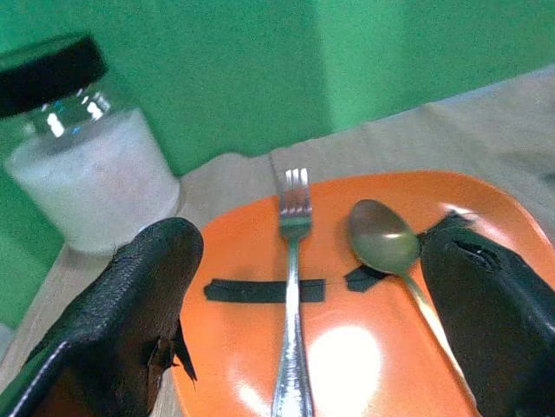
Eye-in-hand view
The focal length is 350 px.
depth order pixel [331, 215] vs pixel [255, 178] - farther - Pixel [255, 178]
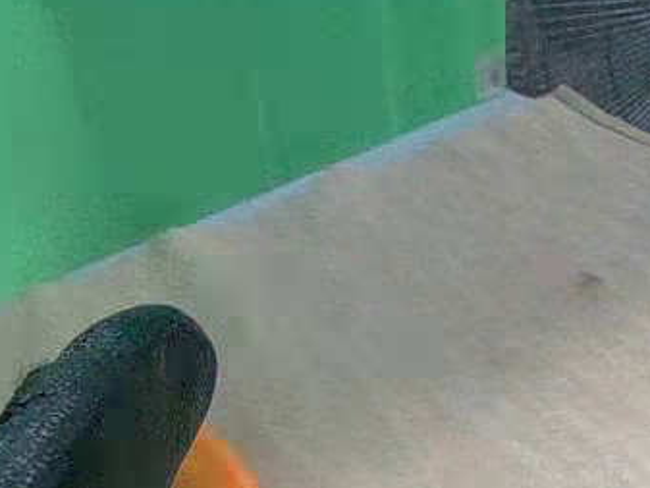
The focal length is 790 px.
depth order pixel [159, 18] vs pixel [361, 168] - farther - Pixel [361, 168]
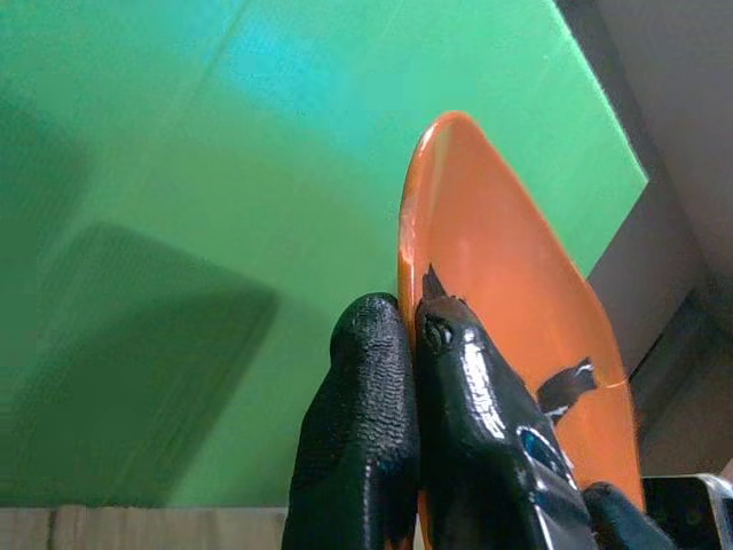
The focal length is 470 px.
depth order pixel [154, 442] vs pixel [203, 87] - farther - Pixel [154, 442]
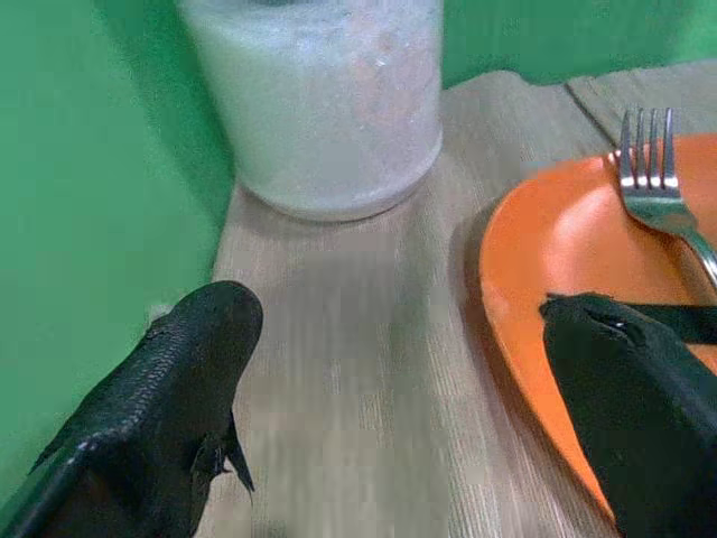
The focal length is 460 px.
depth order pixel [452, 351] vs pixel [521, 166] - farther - Pixel [521, 166]
